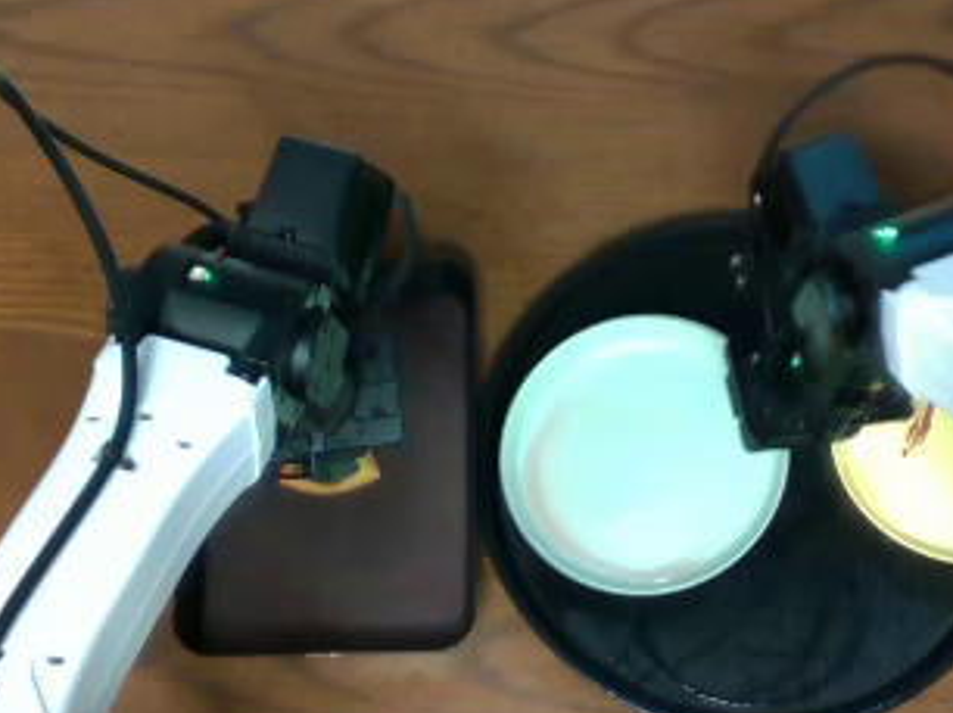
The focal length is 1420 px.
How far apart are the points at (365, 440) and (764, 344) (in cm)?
24.0
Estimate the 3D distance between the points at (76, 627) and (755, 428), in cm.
44.3
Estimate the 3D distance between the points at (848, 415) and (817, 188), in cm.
15.5
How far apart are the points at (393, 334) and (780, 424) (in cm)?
22.7
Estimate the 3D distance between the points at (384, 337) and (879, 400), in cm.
28.8
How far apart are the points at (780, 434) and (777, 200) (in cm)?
14.1
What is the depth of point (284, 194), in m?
0.62
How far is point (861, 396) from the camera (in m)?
0.77
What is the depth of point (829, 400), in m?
0.78
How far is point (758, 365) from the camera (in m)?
0.81
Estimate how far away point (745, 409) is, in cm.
80.3
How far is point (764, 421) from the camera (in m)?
0.80
